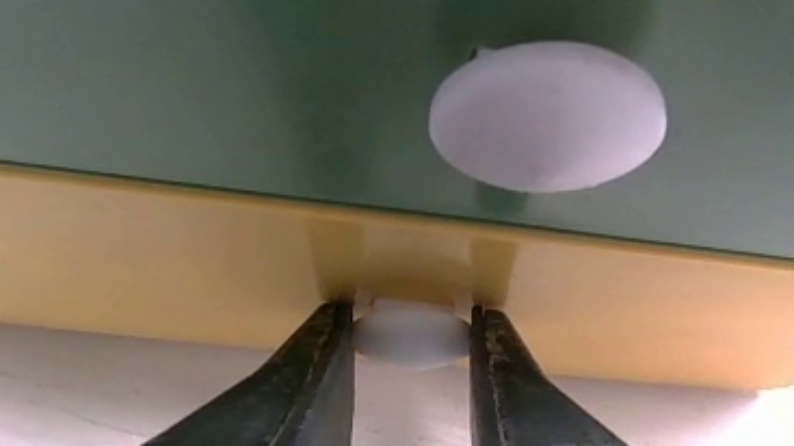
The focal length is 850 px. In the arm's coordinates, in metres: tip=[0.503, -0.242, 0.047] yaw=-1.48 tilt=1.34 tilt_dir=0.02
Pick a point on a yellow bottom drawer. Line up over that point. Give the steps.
Yellow bottom drawer: at (94, 247)
Spot straight below the gripper: (414, 328)
Gap right in the picture: about -0.053 m
Gap up in the picture: about 0.003 m
Picture right, in the arm's axes = (cos(yaw), sin(yaw)) = (cos(-1.48), sin(-1.48)) = (0.091, -0.996)
Picture up, in the arm's axes = (-sin(yaw), cos(yaw)) = (0.996, 0.091)
Move = gap right * picture right + gap up * picture up = -0.053 * (0.091, -0.996) + 0.003 * (0.996, 0.091) = (-0.002, 0.053) m
Goal = tip + move = (0.503, -0.242) + (-0.002, 0.053) = (0.501, -0.189) m
Length of the move = sqrt((-0.002)^2 + 0.053^2) = 0.053 m
Lined up before moving (within 0.02 m)? 0.053 >= 0.02, so no
